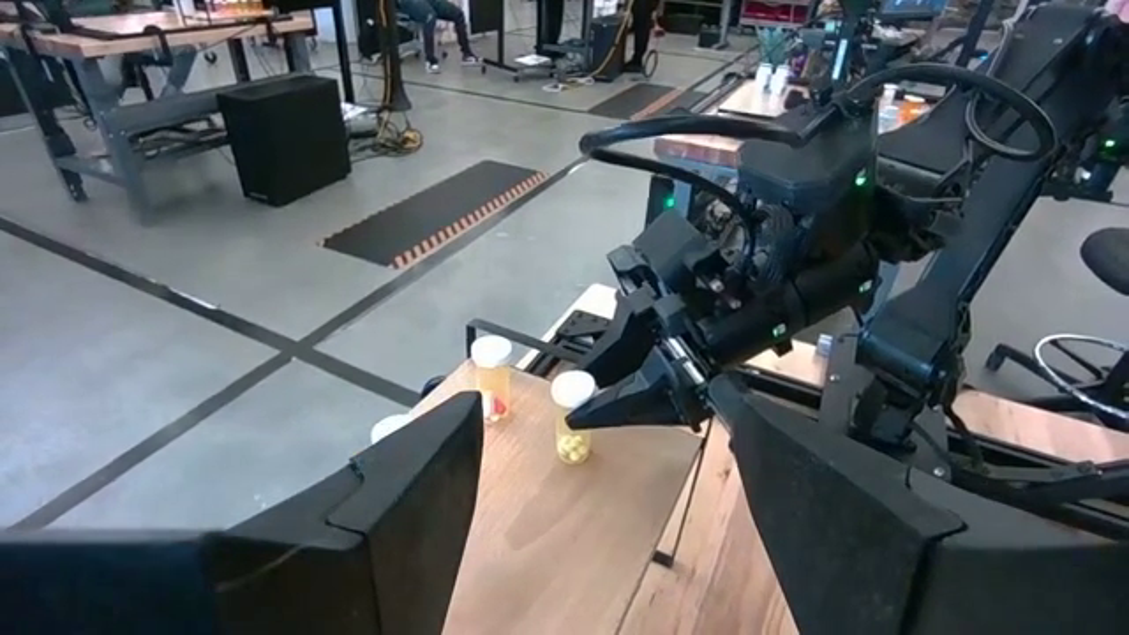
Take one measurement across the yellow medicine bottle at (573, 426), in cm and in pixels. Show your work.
Physical span ≈ 6.2 cm
Endpoints: (573, 371), (573, 464)
Apparent span = 464 − 371 = 93 px
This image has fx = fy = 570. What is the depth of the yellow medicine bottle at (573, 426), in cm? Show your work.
Depth = focal length × physical span / apparent span = 570 × 6.2 / 93 = 38.0 cm
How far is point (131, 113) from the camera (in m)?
2.792
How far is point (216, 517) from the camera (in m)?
1.478
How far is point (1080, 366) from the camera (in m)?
2.018
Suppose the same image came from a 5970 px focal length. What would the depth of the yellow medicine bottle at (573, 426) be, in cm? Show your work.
Depth = focal length × physical span / apparent span = 5970 × 6.2 / 93 = 398.0 cm
